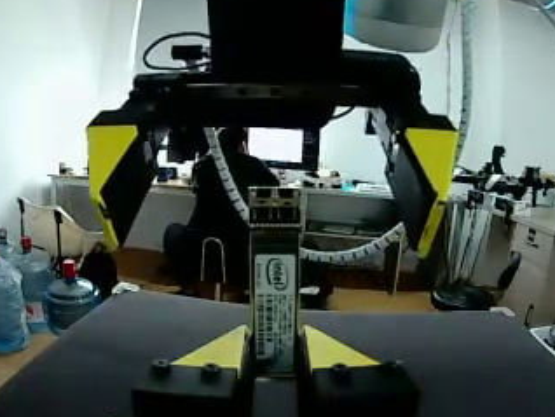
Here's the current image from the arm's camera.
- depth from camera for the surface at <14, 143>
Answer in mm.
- 1929 millimetres
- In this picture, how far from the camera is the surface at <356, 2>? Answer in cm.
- 27.7 centimetres
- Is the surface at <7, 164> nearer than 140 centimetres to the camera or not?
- No
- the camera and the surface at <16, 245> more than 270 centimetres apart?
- No
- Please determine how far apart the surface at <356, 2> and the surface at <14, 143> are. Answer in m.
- 2.444 metres
